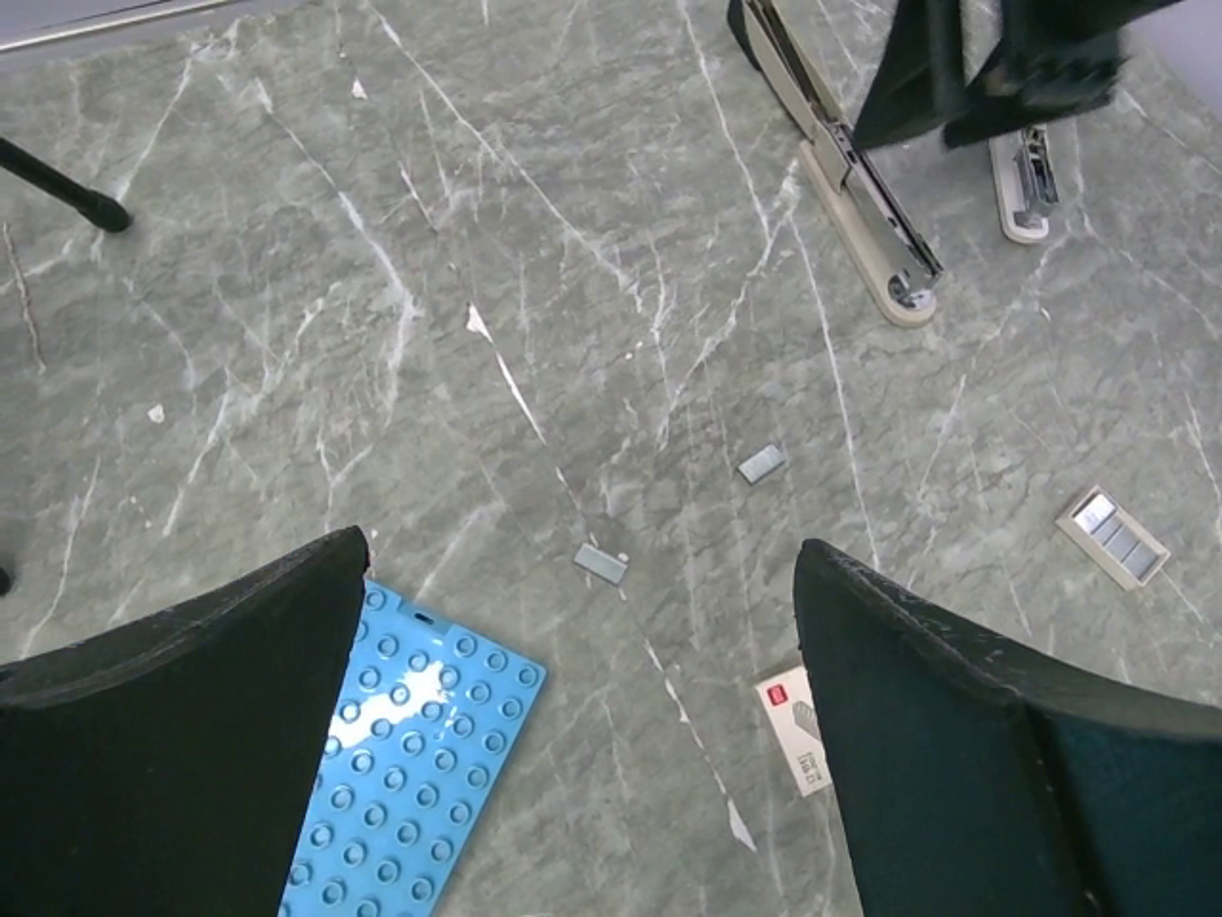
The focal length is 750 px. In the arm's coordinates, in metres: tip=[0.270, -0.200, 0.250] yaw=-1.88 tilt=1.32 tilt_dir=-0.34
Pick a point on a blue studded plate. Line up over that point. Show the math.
Blue studded plate: pixel (434, 705)
Where the gripper would land: (536, 696)
Offset right in the image ≈ -0.046 m
Offset up in the image ≈ -0.006 m
Image right, in the arm's axes = (cos(yaw), sin(yaw)) = (cos(-1.88), sin(-1.88)) = (-0.304, -0.953)
Image up, in the arm's axes = (-sin(yaw), cos(yaw)) = (0.953, -0.304)
Move = offset right × image right + offset up × image up = -0.046 × (-0.304, -0.953) + (-0.006) × (0.953, -0.304) = (0.008, 0.046) m
New position = tip + move = (0.270, -0.200) + (0.008, 0.046) = (0.278, -0.154) m
Distance to move = √(0.008² + 0.046²) = 0.047 m
Lined up before moving (within 0.02 m)? 0.047 ≥ 0.02, so no
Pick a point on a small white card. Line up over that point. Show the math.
Small white card: pixel (787, 698)
Where the gripper would land: (536, 696)
Offset right in the image ≈ 0.120 m
Offset up in the image ≈ 0.002 m
Image right, in the arm's axes = (cos(yaw), sin(yaw)) = (cos(-1.88), sin(-1.88)) = (-0.304, -0.953)
Image up, in the arm's axes = (-sin(yaw), cos(yaw)) = (0.953, -0.304)
Move = offset right × image right + offset up × image up = 0.120 × (-0.304, -0.953) + 0.002 × (0.953, -0.304) = (-0.035, -0.115) m
New position = tip + move = (0.270, -0.200) + (-0.035, -0.115) = (0.235, -0.315) m
Distance to move = √((-0.035)² + (-0.115)²) = 0.120 m
Lined up before moving (within 0.02 m)? 0.120 ≥ 0.02, so no
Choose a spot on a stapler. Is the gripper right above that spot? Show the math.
Stapler: pixel (898, 266)
Where the gripper would land: (536, 696)
Offset right in the image ≈ 0.212 m
Offset up in the image ≈ 0.263 m
Image right, in the arm's axes = (cos(yaw), sin(yaw)) = (cos(-1.88), sin(-1.88)) = (-0.304, -0.953)
Image up, in the arm's axes = (-sin(yaw), cos(yaw)) = (0.953, -0.304)
Move = offset right × image right + offset up × image up = 0.212 × (-0.304, -0.953) + 0.263 × (0.953, -0.304) = (0.186, -0.282) m
New position = tip + move = (0.270, -0.200) + (0.186, -0.282) = (0.456, -0.482) m
Distance to move = √(0.186² + (-0.282)²) = 0.338 m
Lined up (within 0.02 m)? 0.338 ≥ 0.02, so no
